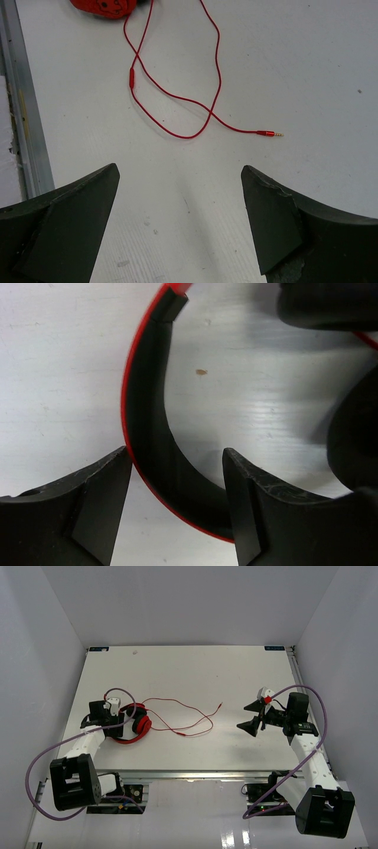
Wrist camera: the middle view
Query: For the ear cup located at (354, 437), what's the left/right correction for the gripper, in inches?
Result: 4.0 inches to the right
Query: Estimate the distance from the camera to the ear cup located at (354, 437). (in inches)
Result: 5.2 inches
